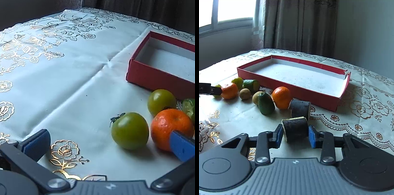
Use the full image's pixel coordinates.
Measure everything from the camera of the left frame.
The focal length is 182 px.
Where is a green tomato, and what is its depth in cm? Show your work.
Location: (130, 130)
Opposite edges: (125, 113), (134, 150)
Size in the image = √((134 − 125)² + (150 − 113)²) = 38 px
Actual size ≈ 3.5 cm
Depth = focal length × actual size / size in the image = 182 × 3.5 / 38 = 16.8 cm
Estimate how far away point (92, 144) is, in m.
0.160
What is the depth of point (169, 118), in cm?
16.5
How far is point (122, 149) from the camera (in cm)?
16.2
